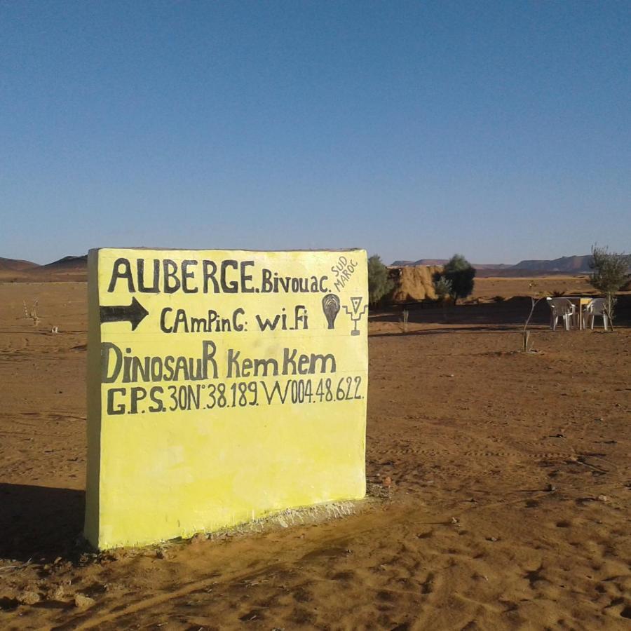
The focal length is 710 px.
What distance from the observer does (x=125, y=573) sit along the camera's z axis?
523 centimetres

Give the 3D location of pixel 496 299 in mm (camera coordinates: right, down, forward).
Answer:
(12079, -1051, 47500)

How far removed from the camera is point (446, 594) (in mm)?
4746

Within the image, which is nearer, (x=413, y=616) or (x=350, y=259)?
(x=413, y=616)

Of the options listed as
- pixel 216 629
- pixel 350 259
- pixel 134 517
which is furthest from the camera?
pixel 350 259

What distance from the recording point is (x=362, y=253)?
22.2ft

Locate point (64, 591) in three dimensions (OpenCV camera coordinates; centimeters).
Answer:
(-175, 192, 497)

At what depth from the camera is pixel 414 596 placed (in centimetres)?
471

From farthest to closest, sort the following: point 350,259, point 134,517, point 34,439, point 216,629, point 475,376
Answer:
point 475,376 → point 34,439 → point 350,259 → point 134,517 → point 216,629

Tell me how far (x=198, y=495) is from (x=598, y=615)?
3.14 m

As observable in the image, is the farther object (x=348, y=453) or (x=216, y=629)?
(x=348, y=453)

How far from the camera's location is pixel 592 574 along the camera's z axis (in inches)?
199

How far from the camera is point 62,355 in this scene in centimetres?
2197

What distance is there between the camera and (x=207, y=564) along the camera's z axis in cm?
546

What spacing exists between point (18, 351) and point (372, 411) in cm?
1512

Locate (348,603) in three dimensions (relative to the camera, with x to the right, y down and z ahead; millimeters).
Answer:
(211, 1860, 4605)

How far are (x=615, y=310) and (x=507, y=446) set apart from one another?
2693cm

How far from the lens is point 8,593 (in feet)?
16.4

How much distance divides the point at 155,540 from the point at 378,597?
2.01 m

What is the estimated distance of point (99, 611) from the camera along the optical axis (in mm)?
4578

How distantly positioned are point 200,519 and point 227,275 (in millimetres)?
2065

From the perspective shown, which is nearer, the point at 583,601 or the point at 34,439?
the point at 583,601

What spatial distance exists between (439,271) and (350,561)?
48851mm
